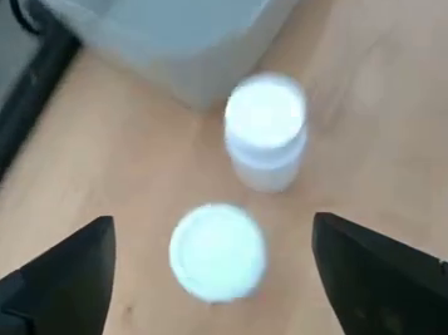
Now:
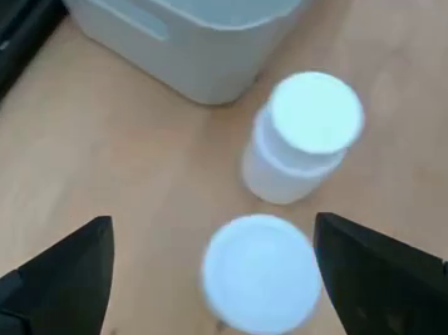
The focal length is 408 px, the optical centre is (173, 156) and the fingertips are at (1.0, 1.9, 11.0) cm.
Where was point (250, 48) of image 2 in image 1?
[221, 59]
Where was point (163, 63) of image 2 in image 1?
[155, 79]
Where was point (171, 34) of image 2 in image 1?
[151, 62]
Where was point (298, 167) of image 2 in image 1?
[263, 161]
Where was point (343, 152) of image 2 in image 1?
[294, 146]
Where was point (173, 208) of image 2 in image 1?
[176, 203]
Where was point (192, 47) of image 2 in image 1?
[171, 68]
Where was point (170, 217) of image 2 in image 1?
[173, 211]
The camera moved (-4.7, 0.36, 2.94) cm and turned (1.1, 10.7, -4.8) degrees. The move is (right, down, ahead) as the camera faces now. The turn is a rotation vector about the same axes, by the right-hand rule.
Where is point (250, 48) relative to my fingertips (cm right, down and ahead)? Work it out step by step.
Same point in image 1: (221, 59)
Lens distortion: small
Corrected for the turn = (221, 59) rotated by (-1.1, -10.7, 4.8) degrees = (152, 69)
Parallax in x = 152 − 250 = -98 px
Pixels from centre = 152 − 173 = -21 px
Depth = (focal length × move right − pixels from centre × move ahead) / parallax = (408 × (-4.7) − (-21) × 2.94) / (-98) = (-1917.6 − (-61.74)) / (-98) = -1855.86 / (-98) = 18.9 cm
Right of the camera = (x − centre x) × depth / focal length = (250 − 173) × 18.9 / 408 = 3.6 cm
Down from the camera = (y − centre y) × depth / focal length = (48 − 156) × 18.9 / 408 = -5.0 cm
From the fingertips = (right, down, depth) − fingertips = (3.6, -5.0, 18.9) − (1.0, 1.9, 11.0) = (2.6, -6.9, 7.9) cm
Between the fingers? no
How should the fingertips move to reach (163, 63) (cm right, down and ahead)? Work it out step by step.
Same point in image 1: (155, 79)
Lens distortion: small
Corrected for the turn = (155, 79) rotated by (-1.1, -10.7, 4.8) degrees = (84, 81)
Parallax in x = 84 − 163 = -79 px
Pixels from centre = 84 − 173 = -89 px
Depth = (focal length × move right − pixels from centre × move ahead) / parallax = (408 × (-4.7) − (-89) × 2.94) / (-79) = (-1917.6 − (-261.66)) / (-79) = -1655.94 / (-79) = 21.0 cm
Right of the camera = (x − centre x) × depth / focal length = (163 − 173) × 21.0 / 408 = -0.5 cm
Down from the camera = (y − centre y) × depth / focal length = (63 − 156) × 21.0 / 408 = -4.8 cm
From the fingertips = (right, down, depth) − fingertips = (-0.5, -4.8, 21.0) − (1.0, 1.9, 11.0) = (-1.5, -6.7, 10.0) cm
Between the fingers? no
